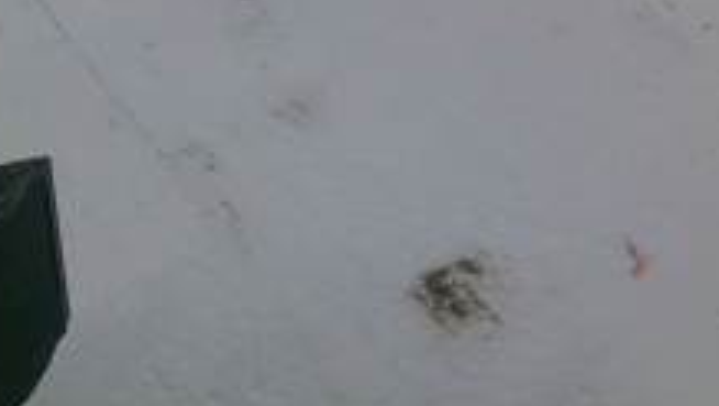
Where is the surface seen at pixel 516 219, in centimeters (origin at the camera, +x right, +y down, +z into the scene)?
(4.5, 0.4, 20.9)

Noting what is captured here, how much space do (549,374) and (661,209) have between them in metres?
0.069

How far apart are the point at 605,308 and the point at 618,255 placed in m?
0.018

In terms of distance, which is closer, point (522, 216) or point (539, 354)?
point (539, 354)

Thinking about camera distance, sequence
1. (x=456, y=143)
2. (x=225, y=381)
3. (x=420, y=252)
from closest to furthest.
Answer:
1. (x=225, y=381)
2. (x=420, y=252)
3. (x=456, y=143)

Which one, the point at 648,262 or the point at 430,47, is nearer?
the point at 648,262

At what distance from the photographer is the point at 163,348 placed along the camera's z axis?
0.565 ft

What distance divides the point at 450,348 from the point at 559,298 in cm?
3.5

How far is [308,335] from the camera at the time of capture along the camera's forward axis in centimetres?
17.9

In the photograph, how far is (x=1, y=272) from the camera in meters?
0.076

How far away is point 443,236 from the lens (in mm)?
202

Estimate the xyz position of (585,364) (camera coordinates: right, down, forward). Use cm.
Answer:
(5.7, 4.1, 18.6)

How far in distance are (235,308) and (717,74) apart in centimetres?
19.2

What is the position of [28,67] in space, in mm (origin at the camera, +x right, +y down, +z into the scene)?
(-102, -42, 215)

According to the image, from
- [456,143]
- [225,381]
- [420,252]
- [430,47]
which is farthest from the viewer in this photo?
[430,47]

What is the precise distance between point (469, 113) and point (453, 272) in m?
0.059

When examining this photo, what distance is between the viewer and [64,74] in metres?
0.215

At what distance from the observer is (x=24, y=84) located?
0.211 meters

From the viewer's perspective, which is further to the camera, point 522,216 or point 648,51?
point 648,51

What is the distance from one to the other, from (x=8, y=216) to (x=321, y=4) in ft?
0.621

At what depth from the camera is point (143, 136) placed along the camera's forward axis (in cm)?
20.6

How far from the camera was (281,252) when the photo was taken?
0.628ft

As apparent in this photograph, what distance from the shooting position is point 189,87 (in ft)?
0.720
